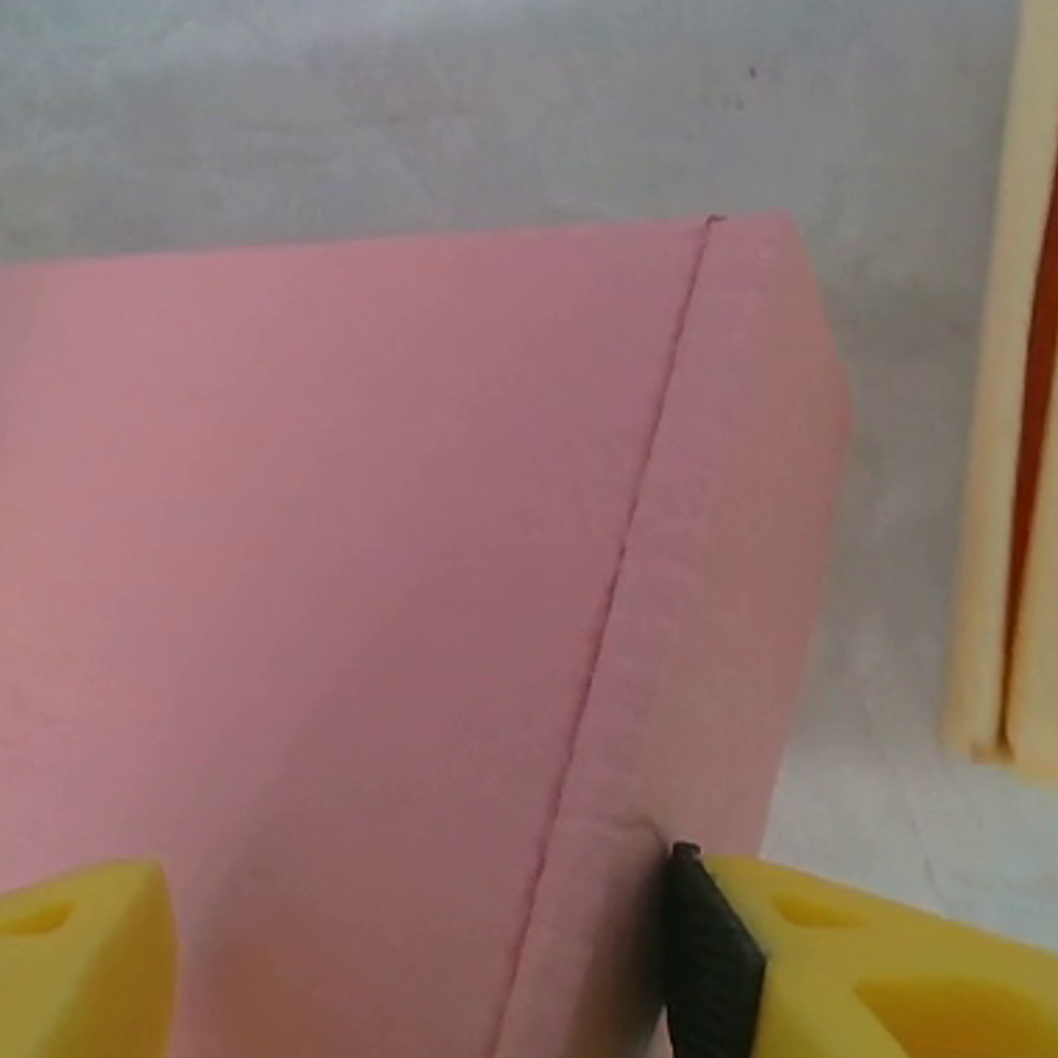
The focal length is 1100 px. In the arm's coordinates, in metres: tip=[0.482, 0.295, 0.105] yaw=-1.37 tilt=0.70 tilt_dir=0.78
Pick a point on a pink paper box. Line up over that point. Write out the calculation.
Pink paper box: pixel (361, 582)
Going straight down, the gripper lands at: (423, 911)
Error right in the picture ~ -0.010 m
Error up in the picture ~ 0.030 m
Picture right, in the arm's axes = (cos(yaw), sin(yaw)) = (cos(-1.37), sin(-1.37)) = (0.199, -0.980)
Picture up, in the arm's axes = (-sin(yaw), cos(yaw)) = (0.980, 0.199)
Move = error right * picture right + error up * picture up = -0.010 * (0.199, -0.980) + 0.030 * (0.980, 0.199) = (0.027, 0.016) m
New position = tip + move = (0.482, 0.295) + (0.027, 0.016) = (0.509, 0.311) m
Distance to move = sqrt(0.027**2 + 0.016**2) = 0.031 m
Already lined up (within 0.02 m)? 0.031 >= 0.02, so no
